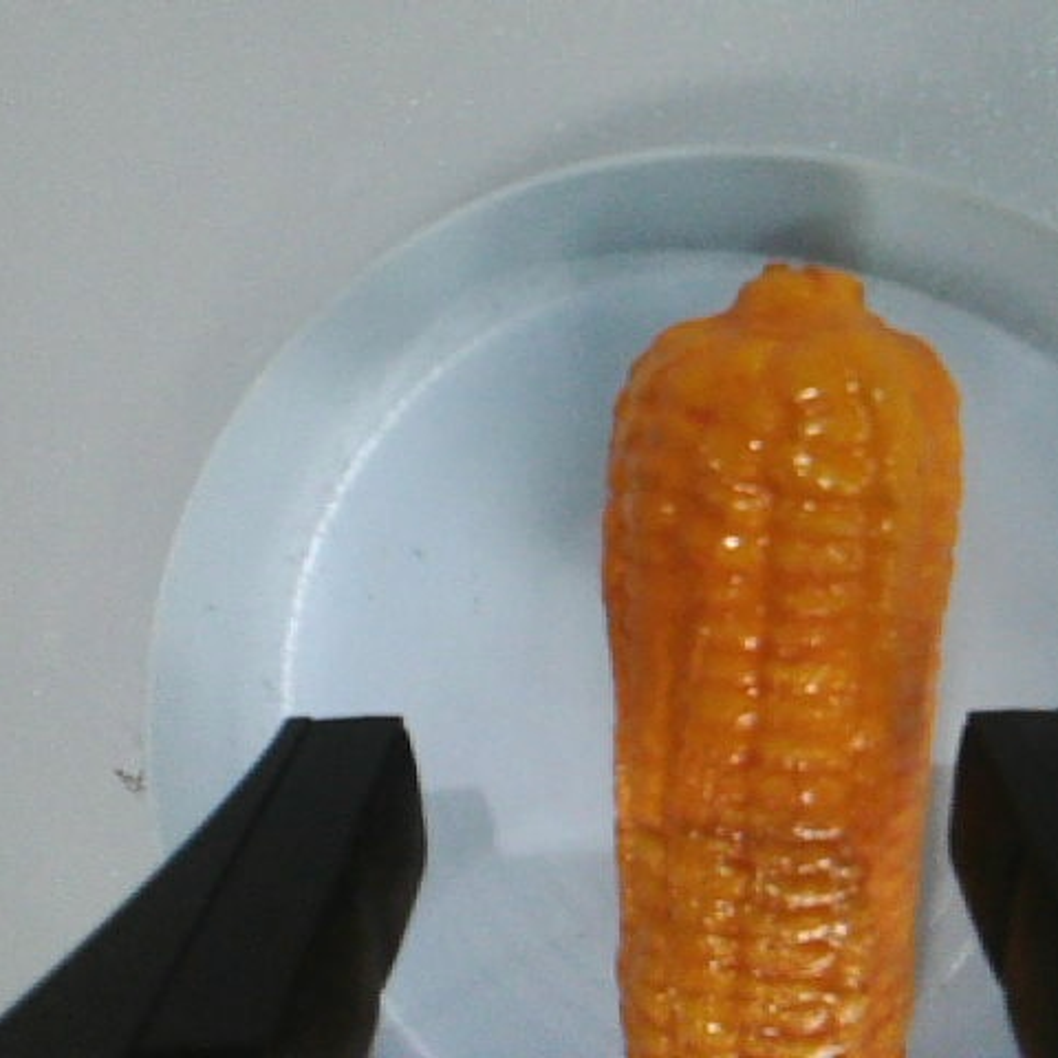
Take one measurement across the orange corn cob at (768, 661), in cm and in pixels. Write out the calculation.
True size ≈ 4.0 cm
Edges: (613, 661), (937, 661)
Size in pixels = 937 − 613 = 324 px
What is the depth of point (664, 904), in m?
0.13
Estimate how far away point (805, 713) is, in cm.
12.4
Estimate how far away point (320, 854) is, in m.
0.09
